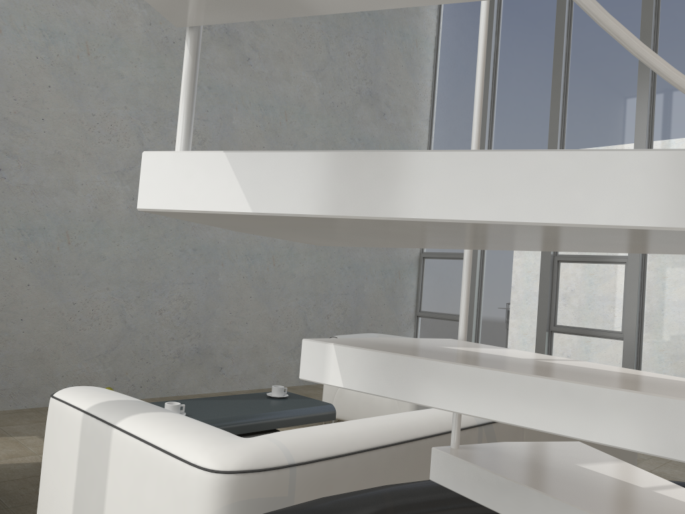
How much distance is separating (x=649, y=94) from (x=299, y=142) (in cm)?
356

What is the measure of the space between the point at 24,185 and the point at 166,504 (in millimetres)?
3782

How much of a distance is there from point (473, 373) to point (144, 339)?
4767 millimetres

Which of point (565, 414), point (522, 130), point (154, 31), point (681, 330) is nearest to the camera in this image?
point (565, 414)

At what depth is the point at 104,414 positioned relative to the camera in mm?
1590

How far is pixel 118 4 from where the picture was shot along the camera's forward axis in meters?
4.84

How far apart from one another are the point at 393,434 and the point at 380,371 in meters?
0.90

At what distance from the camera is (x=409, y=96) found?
7581 mm

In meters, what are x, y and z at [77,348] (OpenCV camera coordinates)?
(-2.08, 0.72, 4.66)

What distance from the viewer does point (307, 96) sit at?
6.33m

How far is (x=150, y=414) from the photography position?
1.54 metres

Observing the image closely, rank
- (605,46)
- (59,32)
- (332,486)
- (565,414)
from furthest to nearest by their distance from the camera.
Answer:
(605,46) → (59,32) → (332,486) → (565,414)

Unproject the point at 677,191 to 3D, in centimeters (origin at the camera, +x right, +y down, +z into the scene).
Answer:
(24, -5, 43)

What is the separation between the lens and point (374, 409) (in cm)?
429

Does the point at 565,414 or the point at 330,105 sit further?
the point at 330,105

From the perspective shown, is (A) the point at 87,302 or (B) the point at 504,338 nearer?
(A) the point at 87,302

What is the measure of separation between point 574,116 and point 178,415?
6.14 metres

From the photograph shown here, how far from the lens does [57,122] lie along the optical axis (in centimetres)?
452

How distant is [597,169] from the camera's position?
45 centimetres

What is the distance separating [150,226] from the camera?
16.7 feet

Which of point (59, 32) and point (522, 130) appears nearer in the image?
point (59, 32)

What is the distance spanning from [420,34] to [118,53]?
422 centimetres

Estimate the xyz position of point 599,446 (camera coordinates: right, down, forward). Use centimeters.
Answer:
(113, 83, 260)
